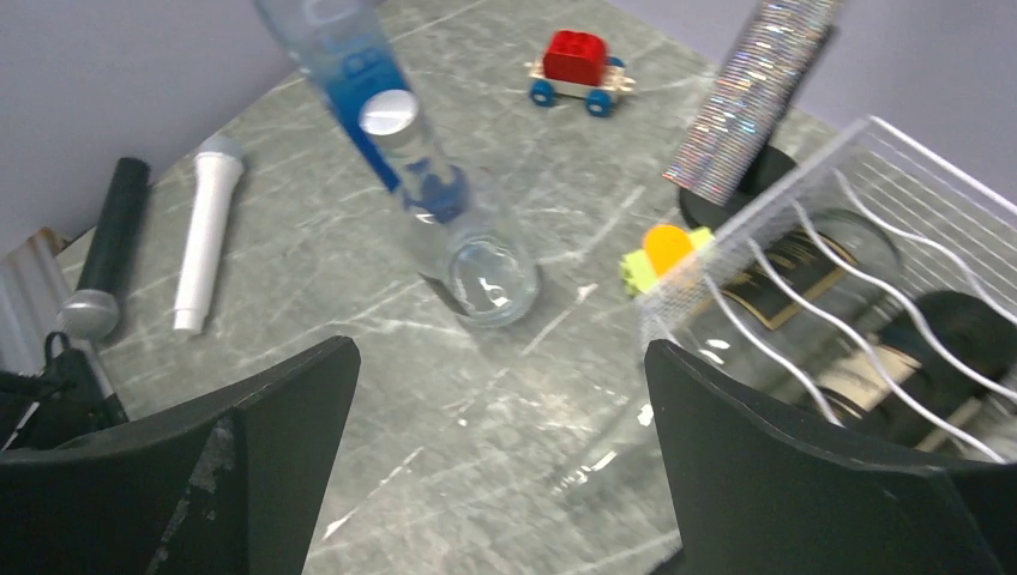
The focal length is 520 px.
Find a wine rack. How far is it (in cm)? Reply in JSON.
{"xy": [880, 173], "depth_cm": 45.8}
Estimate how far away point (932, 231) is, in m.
0.420
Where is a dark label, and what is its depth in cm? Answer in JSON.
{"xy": [806, 270], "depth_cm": 35.7}
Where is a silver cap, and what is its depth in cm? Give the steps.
Location: (90, 312)
Endpoints: (88, 290), (88, 340)
Size in pixels = 340 - 290 = 50 px
Actual size ≈ 5.4 cm
Depth = focal length * actual size / size in pixels = 520 * 5.4 / 50 = 56.2 cm
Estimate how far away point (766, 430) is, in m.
0.081
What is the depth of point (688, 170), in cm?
31.3
